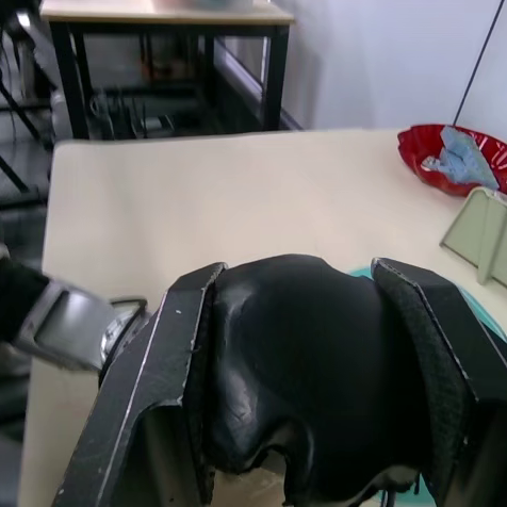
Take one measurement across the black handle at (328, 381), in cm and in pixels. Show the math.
True size ~ 3.7 cm
Opposite edges: (207, 375), (423, 386)
Apparent size = sqrt((423 - 207)**2 + (386 - 375)**2) = 216 px
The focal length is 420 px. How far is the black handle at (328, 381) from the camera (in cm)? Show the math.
Depth = focal length * true size / apparent size = 420 * 3.7 / 216 = 7.2 cm
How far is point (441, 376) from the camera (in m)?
0.06
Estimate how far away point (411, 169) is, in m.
0.74
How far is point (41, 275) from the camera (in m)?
0.32
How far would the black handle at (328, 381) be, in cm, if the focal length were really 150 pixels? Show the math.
Depth = focal length * true size / apparent size = 150 * 3.7 / 216 = 2.6 cm
